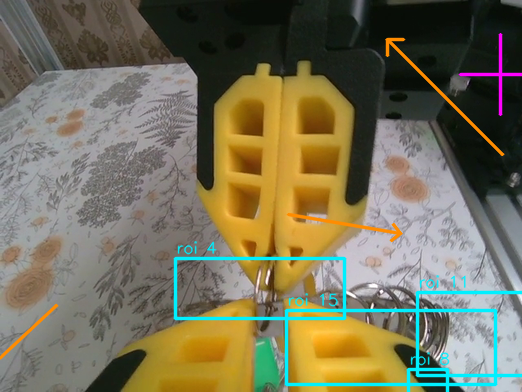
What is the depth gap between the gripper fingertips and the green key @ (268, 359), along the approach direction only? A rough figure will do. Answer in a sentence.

Along the tool axis, the green key @ (268, 359) sits beyond the tool tip by 0.09 meters.

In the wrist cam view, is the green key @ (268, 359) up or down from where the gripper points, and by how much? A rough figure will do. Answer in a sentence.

The vertical component of the green key @ (268, 359)'s offset from the gripper axis, in the wrist image, is 0.14 meters down.

